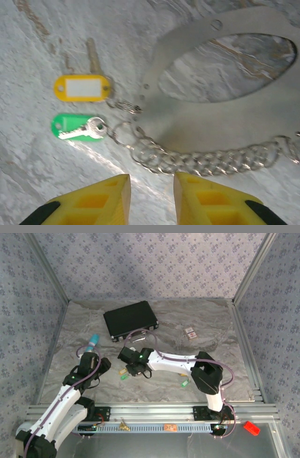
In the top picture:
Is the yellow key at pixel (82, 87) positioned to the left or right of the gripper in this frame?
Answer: left
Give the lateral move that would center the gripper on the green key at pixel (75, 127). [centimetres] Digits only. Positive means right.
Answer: -7
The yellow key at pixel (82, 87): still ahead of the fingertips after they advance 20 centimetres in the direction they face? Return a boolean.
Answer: false
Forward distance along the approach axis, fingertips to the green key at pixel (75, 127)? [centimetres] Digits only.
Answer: 7
